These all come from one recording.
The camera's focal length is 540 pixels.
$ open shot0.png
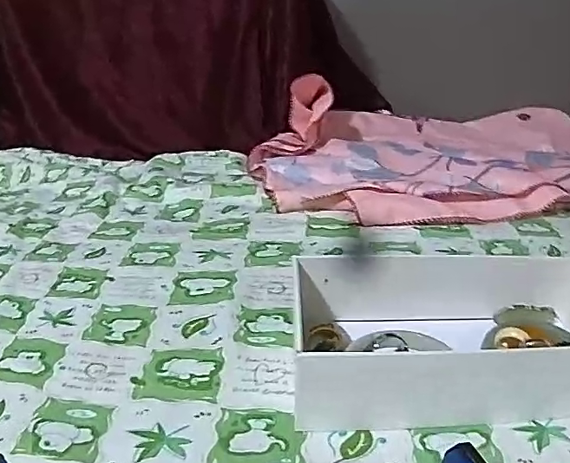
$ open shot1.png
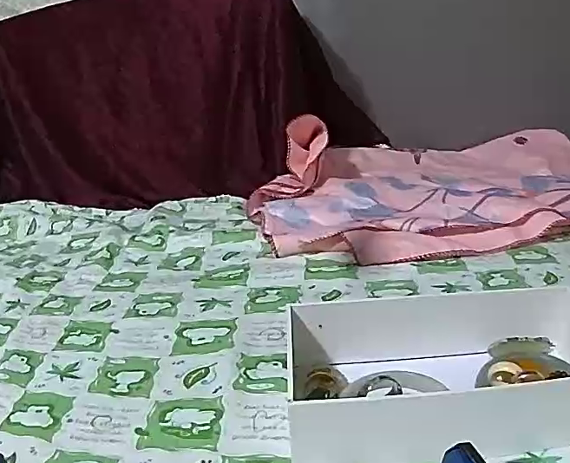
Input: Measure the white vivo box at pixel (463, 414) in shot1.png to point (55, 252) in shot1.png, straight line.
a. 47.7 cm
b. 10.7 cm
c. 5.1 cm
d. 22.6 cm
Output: a. 47.7 cm
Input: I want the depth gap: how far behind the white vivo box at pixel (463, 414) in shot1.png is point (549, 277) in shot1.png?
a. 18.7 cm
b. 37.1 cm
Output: a. 18.7 cm
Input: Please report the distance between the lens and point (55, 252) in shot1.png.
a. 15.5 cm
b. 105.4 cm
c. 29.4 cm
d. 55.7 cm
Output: d. 55.7 cm
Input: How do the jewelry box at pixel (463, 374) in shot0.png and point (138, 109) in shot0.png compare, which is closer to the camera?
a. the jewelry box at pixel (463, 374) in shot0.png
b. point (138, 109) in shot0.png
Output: a. the jewelry box at pixel (463, 374) in shot0.png
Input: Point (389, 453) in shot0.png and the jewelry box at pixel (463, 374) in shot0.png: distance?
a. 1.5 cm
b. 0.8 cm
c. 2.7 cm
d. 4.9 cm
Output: d. 4.9 cm
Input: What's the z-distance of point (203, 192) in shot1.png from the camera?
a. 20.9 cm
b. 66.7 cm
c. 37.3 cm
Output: b. 66.7 cm
